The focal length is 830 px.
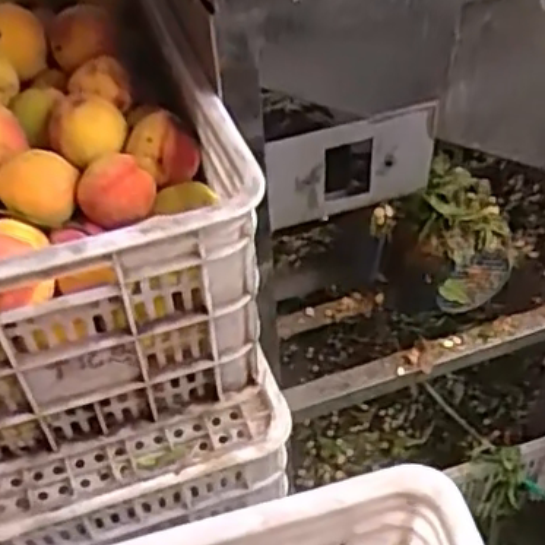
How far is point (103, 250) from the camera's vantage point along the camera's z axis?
2.124 ft

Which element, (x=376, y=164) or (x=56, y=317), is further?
(x=376, y=164)

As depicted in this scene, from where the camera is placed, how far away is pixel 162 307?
0.745 metres

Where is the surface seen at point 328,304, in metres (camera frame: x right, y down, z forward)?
(0.089, 0.054, 1.307)

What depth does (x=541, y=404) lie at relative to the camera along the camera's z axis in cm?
173.9

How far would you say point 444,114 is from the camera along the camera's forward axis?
94.0cm

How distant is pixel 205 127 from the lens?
762 millimetres

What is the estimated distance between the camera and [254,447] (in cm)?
84.2

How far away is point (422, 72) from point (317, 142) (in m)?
0.126

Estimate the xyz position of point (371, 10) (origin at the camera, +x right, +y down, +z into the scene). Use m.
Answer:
(0.087, -0.219, 0.747)

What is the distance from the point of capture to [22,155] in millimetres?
768

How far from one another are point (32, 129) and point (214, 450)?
34.9 cm

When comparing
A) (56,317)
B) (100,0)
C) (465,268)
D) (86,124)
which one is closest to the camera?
(56,317)

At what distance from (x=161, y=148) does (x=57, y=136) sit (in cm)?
9.1

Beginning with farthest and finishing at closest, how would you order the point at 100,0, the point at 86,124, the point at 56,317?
the point at 100,0, the point at 86,124, the point at 56,317

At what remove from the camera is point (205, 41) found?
75.2 cm

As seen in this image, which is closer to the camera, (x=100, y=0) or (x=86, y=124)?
(x=86, y=124)

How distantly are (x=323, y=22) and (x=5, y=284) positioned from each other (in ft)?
1.173

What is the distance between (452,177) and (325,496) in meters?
0.788

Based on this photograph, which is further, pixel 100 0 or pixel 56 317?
pixel 100 0

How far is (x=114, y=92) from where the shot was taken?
32.43 inches

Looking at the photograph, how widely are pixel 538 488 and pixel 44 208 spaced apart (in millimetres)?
967

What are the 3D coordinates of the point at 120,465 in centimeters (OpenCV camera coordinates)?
(-15.2, 19.5, 82.9)
